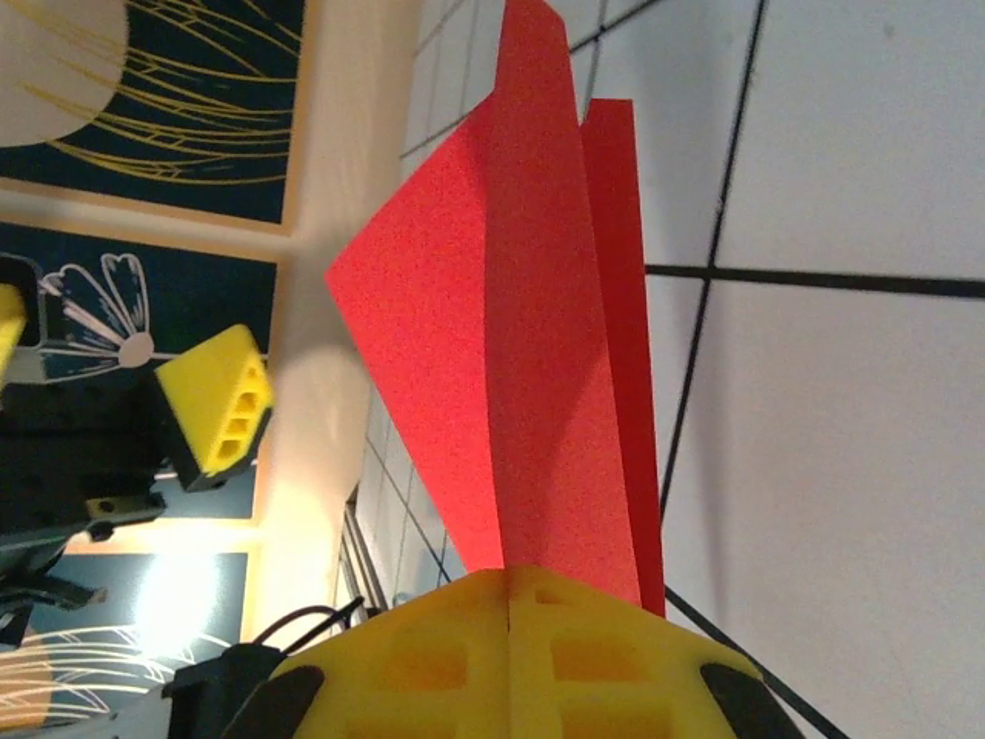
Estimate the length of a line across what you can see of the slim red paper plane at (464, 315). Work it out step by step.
Real size ≈ 6.9 cm
Edge pixels: (346, 323), (646, 303)
Size in pixels = sqrt((646 - 346)^2 + (323 - 303)^2) = 301 px
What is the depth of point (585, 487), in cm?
11.4
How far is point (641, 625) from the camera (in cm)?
7.0
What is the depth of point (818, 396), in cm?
14.7
